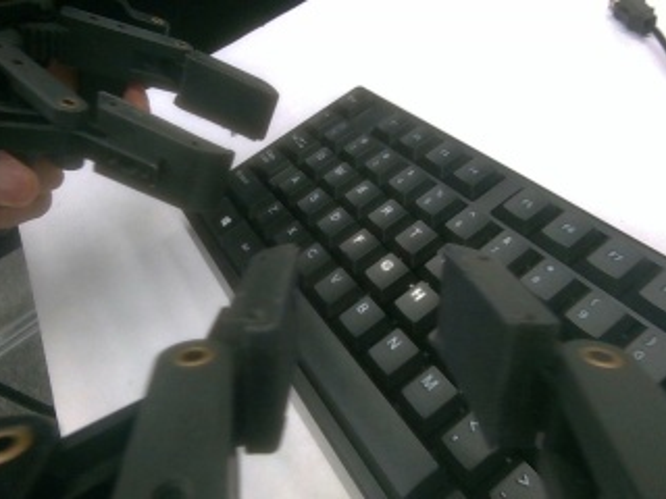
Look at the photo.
(1) I'd like the distance from the camera to pixel (309, 50).
a) 164.3 cm
b) 76.8 cm
c) 36.0 cm
d) 351.1 cm
Solution: c
(2) Quick one: depth of pixel (53, 23)?
a) 16.8 cm
b) 8.1 cm
Solution: a
(3) Pixel (202, 265) and pixel (406, 404): which one is nearer to the camera?
a) pixel (406, 404)
b) pixel (202, 265)
Solution: a
(4) How far away from the viewer does pixel (450, 325) sit?
a) 5.8 cm
b) 9.3 cm
c) 23.9 cm
d) 14.9 cm
Solution: b
(5) From where this photo was taken, how far away is pixel (250, 184)?
a) 36.8 cm
b) 23.9 cm
Solution: b
(6) Give an estimate of the distance between pixel (450, 325) and pixel (448, 410).
a) 6.0 cm
b) 12.5 cm
Solution: a
(7) What's the depth to pixel (448, 410)?
a) 7.8 cm
b) 14.1 cm
c) 4.3 cm
d) 25.7 cm
Solution: b
(8) How long would a straight line from pixel (53, 23) to pixel (250, 184) be?
a) 22.1 cm
b) 10.7 cm
c) 94.7 cm
d) 45.8 cm
Solution: b
